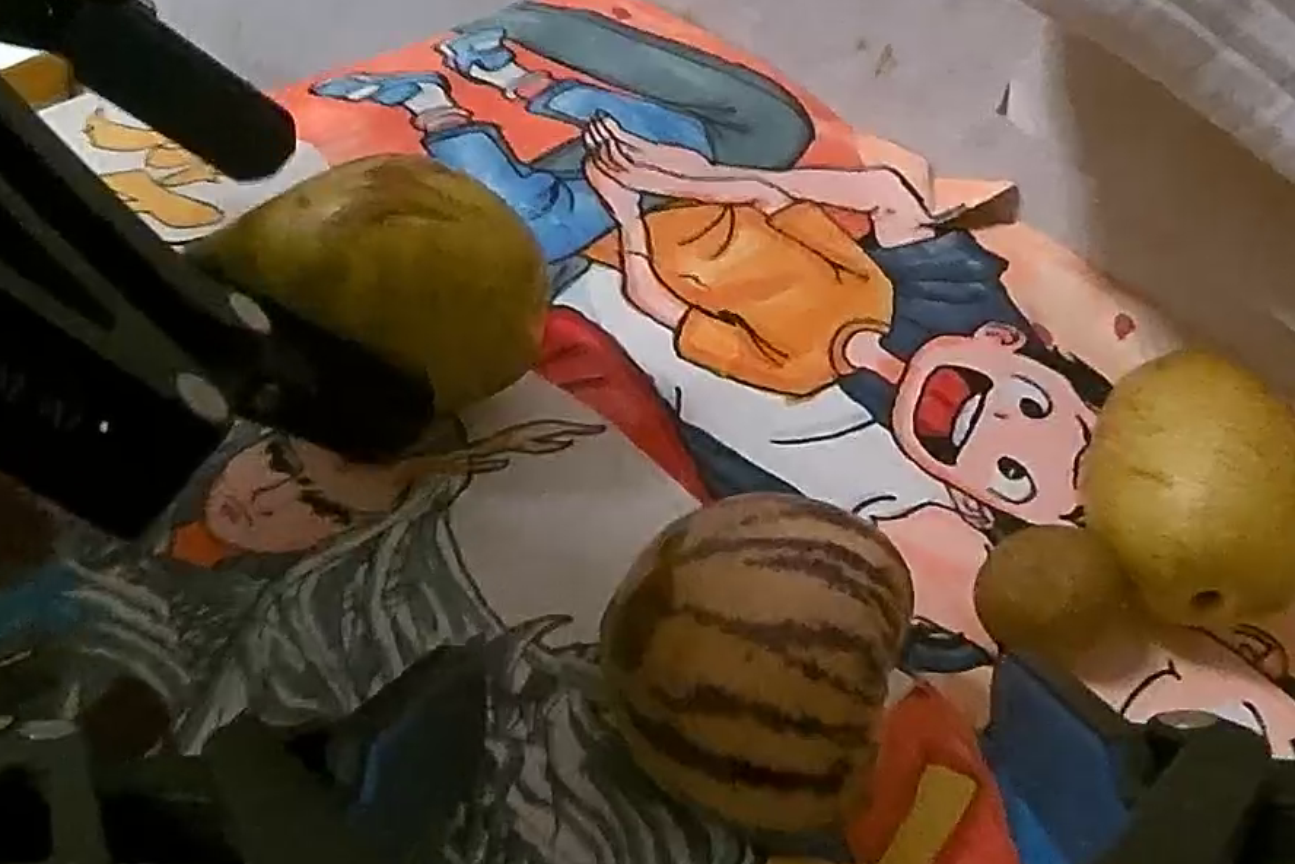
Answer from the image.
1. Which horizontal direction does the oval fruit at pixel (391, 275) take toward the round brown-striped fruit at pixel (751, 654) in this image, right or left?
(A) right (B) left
A
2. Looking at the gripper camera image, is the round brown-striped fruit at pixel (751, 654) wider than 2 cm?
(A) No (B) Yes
B
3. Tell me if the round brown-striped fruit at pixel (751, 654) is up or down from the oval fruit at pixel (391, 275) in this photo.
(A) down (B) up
A
